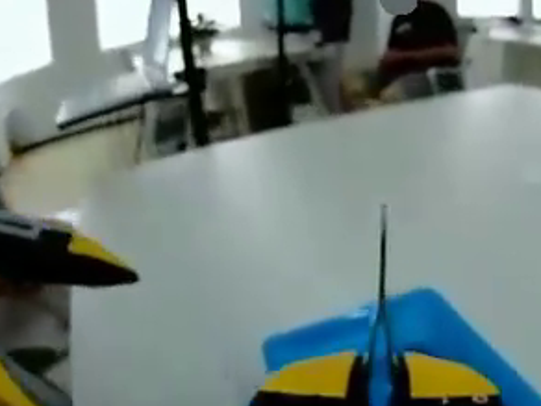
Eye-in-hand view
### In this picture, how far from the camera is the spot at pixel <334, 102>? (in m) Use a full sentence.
The spot at pixel <334, 102> appears at a camera distance of 2.287 m.

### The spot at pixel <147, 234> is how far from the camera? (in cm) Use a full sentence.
Looking through the camera, the spot at pixel <147, 234> is about 48.3 cm away.

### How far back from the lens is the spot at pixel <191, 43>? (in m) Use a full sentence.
The z-distance from the camera to the spot at pixel <191, 43> is 0.897 m.

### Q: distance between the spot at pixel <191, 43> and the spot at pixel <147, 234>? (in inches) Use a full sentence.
The spot at pixel <191, 43> and the spot at pixel <147, 234> sit about 23.3 in from each other.

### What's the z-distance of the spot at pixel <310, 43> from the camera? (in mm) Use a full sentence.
The spot at pixel <310, 43> appears at a camera distance of 2158 mm.

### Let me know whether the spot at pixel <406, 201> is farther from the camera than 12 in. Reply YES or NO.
YES

